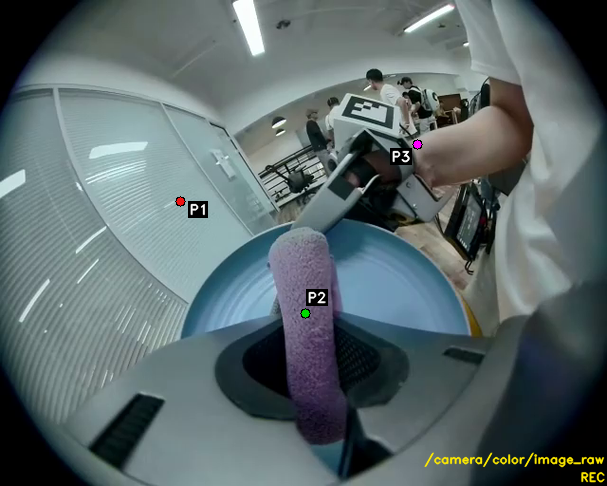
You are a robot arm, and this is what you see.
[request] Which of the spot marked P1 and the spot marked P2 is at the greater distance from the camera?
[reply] The spot marked P1 is further away.
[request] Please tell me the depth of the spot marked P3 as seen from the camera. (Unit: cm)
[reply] Estimated at 11.5 centimeters.
